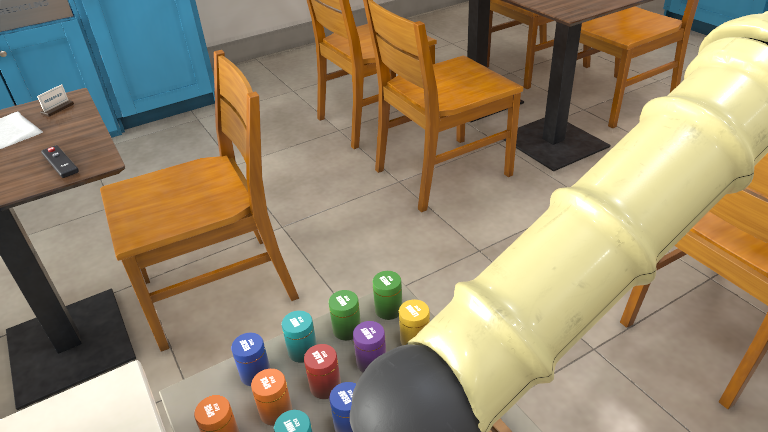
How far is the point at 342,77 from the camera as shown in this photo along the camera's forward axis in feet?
12.400

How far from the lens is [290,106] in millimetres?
3501

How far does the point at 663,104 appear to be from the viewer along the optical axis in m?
0.400

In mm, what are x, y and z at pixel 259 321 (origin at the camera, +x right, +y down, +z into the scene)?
(-447, 379, 2165)

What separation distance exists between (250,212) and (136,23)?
1689mm

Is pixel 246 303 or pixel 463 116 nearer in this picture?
pixel 246 303

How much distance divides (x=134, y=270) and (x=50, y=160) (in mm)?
422

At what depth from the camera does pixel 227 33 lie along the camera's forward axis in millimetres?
3929

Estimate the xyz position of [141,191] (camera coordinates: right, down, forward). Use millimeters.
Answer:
(-831, -84, 2066)

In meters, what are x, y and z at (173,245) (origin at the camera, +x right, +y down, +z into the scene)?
(-0.657, 0.092, 1.880)

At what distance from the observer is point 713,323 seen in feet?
6.708

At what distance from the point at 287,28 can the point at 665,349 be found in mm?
3170

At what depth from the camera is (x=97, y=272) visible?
2426 millimetres

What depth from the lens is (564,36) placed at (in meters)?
2.660

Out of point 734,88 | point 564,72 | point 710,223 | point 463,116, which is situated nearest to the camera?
point 734,88

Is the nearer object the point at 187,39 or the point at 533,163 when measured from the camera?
the point at 533,163

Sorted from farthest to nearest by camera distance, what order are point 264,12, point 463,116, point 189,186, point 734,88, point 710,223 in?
point 264,12, point 463,116, point 189,186, point 710,223, point 734,88

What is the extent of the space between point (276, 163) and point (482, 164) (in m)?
1.018

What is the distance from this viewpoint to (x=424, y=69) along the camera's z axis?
7.338 ft

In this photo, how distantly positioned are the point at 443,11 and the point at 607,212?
4.562m

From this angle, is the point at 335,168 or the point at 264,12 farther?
the point at 264,12

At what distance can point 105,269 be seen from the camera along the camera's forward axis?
8.000ft

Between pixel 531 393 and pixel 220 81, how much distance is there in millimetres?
1441
